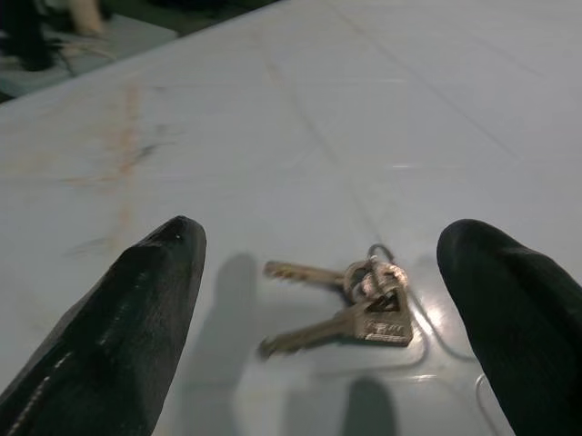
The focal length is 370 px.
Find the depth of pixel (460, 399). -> approximately 11.7 cm
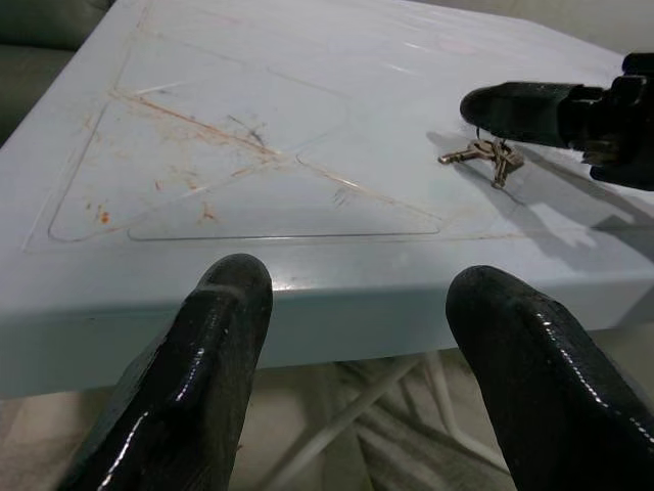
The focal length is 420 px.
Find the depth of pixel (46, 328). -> approximately 13.1 cm
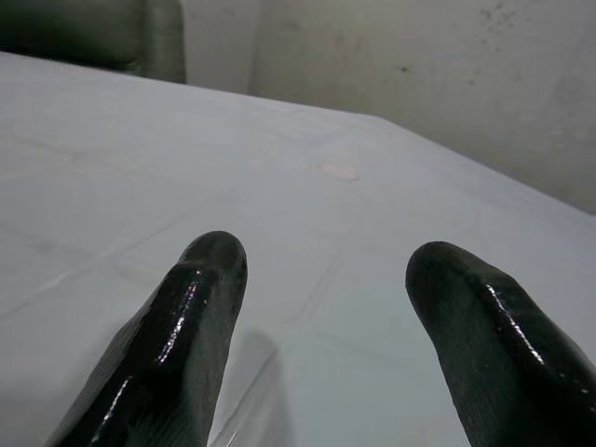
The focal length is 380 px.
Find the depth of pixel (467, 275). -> approximately 7.8 cm
